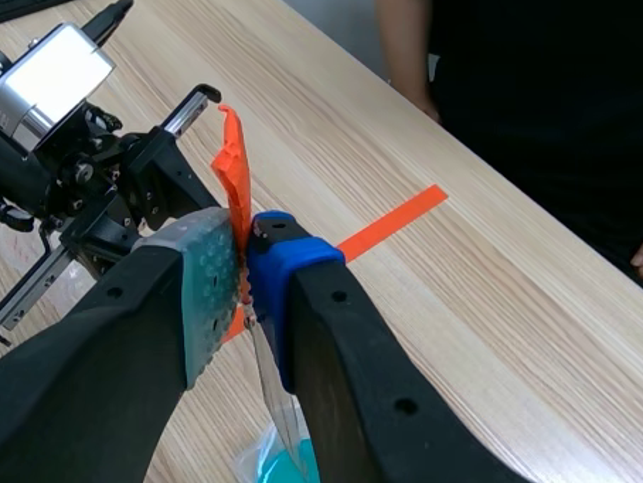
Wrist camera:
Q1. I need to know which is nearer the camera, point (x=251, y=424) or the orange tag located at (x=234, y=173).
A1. The orange tag located at (x=234, y=173).

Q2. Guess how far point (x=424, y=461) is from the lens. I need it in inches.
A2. 2.4 inches.

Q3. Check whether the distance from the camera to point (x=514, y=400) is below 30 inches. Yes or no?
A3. Yes.

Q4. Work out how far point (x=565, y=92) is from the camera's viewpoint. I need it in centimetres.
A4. 59.9 centimetres.

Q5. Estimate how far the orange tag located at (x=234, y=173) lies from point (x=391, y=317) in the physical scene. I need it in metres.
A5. 0.372 metres.

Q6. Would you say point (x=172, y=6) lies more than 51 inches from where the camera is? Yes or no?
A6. No.

